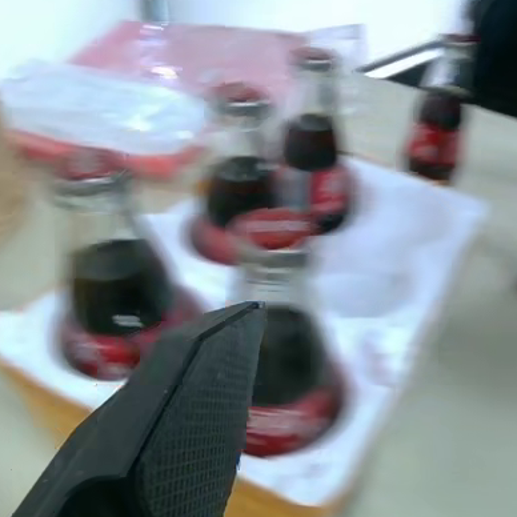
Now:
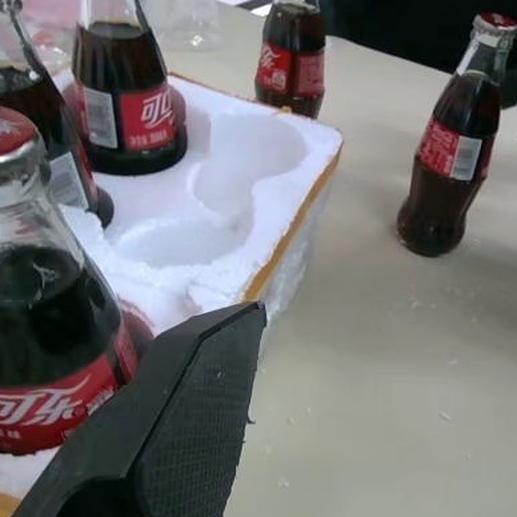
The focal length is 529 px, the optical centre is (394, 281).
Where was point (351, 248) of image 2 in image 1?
[482, 302]
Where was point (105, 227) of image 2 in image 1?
hidden
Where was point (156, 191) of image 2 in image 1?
[333, 249]
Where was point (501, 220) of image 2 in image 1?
out of view
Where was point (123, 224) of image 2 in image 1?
hidden
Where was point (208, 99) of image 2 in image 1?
[377, 175]
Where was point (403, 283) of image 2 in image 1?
out of view
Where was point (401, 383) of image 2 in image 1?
out of view
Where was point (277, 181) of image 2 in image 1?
[435, 248]
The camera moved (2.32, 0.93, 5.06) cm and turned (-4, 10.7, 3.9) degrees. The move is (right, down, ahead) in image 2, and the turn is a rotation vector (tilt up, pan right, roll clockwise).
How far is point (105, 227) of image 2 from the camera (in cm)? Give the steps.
In image 1: hidden, so can't triangulate
Depth by eye ≈ 26.7 cm
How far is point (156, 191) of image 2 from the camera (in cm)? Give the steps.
In image 1: (333, 249)
Lens distortion: small
With the camera's turn undone = (333, 249) rotated by (4, -10.7, -3.9) degrees = (225, 217)
Shift in x = 225 - 156 = 69 px
Pixels from centre = 225 - 394 = -169 px
Depth = (focal length · move right - pixels from centre · move ahead) / shift = (529 · 2.32 - (-169) · 5.06) / 69 = (1227.28 - (-855.14)) / 69 = 2082.42 / 69 = 30.2 cm
